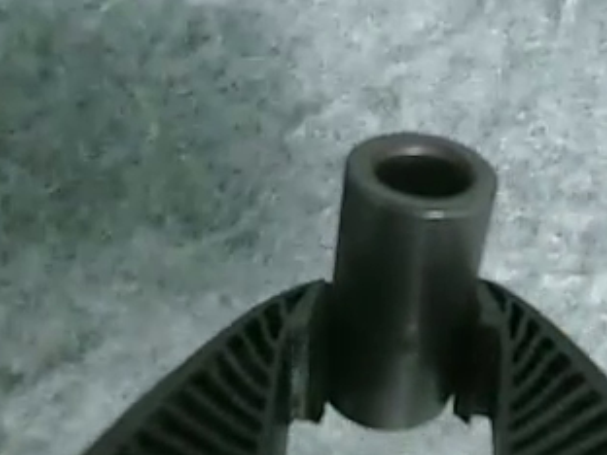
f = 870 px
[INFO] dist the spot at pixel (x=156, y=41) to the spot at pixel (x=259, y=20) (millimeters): 22
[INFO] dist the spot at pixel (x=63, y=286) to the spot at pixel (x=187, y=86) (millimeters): 48
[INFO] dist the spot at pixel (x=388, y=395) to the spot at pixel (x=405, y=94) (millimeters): 88
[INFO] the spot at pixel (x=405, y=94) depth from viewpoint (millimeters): 189
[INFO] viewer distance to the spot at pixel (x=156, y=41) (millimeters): 194
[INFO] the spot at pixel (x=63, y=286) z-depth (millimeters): 188
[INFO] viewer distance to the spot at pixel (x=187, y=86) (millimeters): 192
